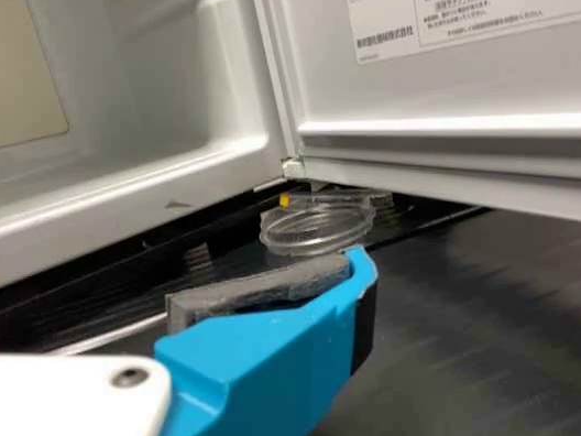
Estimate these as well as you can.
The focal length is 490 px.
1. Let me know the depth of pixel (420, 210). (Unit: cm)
Maybe 39.3 cm.
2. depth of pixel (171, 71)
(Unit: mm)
Its depth is about 552 mm.
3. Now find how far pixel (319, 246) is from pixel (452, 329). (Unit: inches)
It's about 6.0 in.
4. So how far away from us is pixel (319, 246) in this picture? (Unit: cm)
Roughly 37.3 cm from the viewpoint.
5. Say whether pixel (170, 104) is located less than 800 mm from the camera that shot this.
yes
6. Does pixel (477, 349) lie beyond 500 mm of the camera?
no
